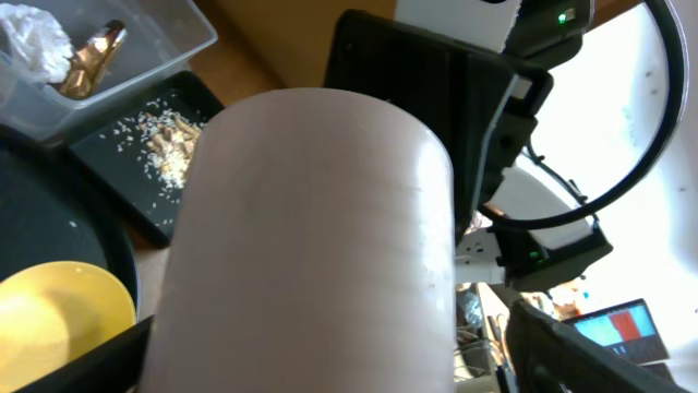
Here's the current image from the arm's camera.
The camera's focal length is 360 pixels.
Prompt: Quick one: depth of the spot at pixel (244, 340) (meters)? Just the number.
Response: 0.060

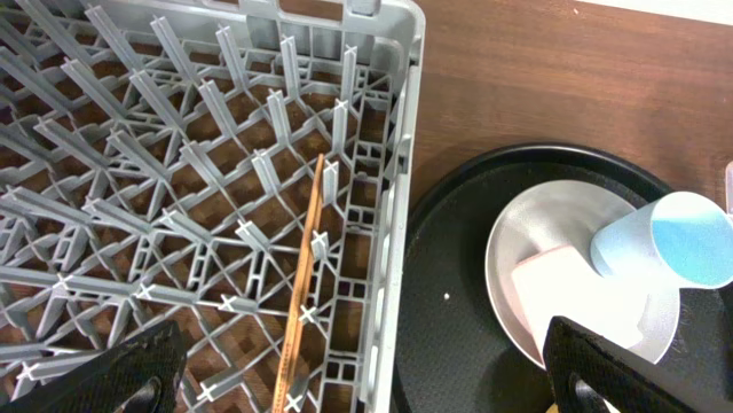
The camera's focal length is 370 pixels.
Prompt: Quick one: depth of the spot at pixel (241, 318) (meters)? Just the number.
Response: 0.318

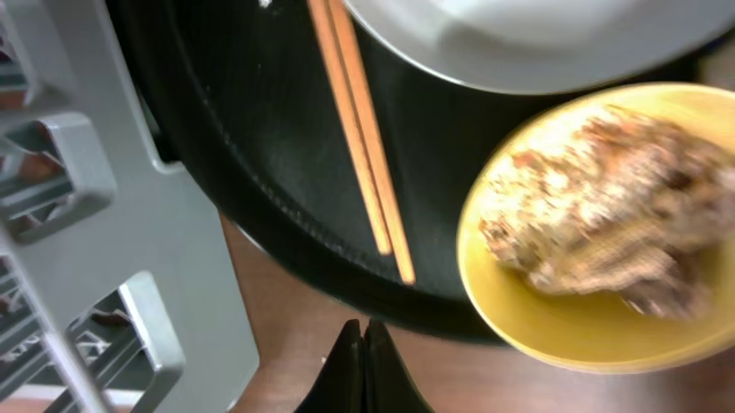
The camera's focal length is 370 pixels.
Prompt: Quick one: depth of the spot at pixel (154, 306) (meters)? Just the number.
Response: 0.173

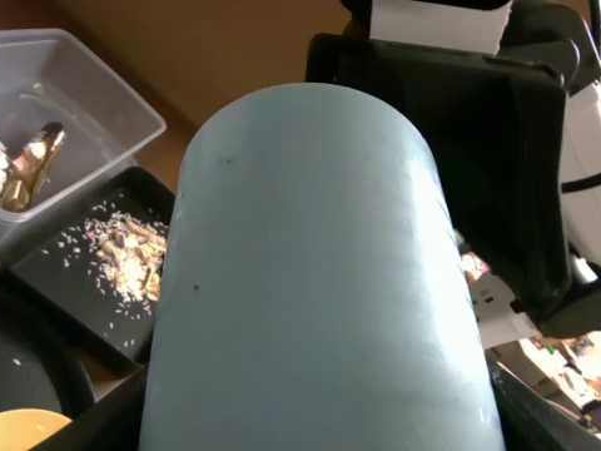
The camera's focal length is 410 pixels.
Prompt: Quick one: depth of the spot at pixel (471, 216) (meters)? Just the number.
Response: 0.159

